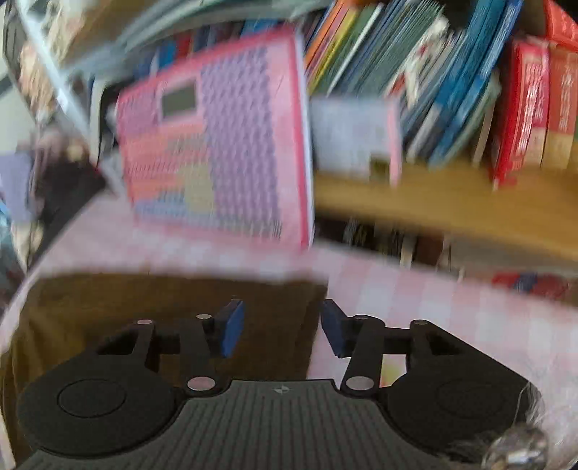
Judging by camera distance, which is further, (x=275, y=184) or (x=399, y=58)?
(x=275, y=184)

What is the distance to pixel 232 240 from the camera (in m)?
0.293

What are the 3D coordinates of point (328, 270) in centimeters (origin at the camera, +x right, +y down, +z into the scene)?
(4.2, 2.5, 22.9)

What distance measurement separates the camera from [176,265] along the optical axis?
0.972 feet

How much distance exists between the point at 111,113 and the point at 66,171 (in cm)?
33.3

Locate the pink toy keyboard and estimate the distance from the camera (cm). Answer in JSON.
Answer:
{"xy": [216, 166], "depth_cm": 29.8}

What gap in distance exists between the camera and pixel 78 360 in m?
0.054

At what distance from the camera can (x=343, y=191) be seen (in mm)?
241

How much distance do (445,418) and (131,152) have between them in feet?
1.550

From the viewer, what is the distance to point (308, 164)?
239 millimetres

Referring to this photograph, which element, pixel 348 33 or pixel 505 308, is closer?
pixel 505 308

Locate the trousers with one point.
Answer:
(144, 311)

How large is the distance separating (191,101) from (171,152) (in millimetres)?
79

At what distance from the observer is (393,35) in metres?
0.167

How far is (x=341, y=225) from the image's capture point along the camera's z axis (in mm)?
254

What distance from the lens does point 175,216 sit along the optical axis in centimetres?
36.7

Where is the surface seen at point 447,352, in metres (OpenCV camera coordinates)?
(0.054, 0.035, 0.068)

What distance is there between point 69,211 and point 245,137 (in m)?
0.598

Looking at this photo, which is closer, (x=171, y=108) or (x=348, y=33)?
(x=348, y=33)
